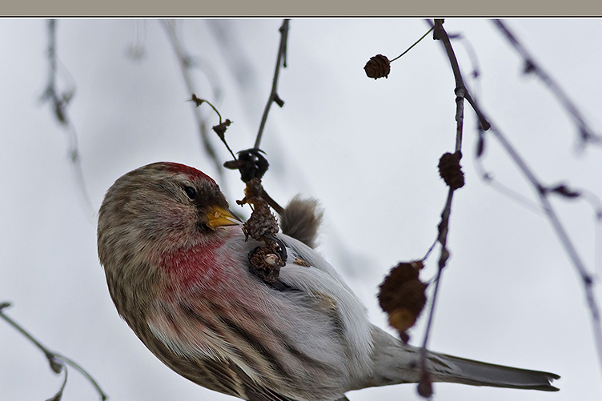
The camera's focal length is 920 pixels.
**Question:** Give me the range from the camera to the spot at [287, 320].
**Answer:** 0.230 m.

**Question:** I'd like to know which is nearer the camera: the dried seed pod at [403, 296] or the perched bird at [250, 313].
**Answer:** The dried seed pod.

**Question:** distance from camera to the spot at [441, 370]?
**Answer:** 0.248 m.

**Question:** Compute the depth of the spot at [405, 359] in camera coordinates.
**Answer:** 0.251 m.

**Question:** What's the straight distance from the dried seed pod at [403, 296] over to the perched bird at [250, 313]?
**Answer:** 0.059 m.

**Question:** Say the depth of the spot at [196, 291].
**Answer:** 0.227 m.

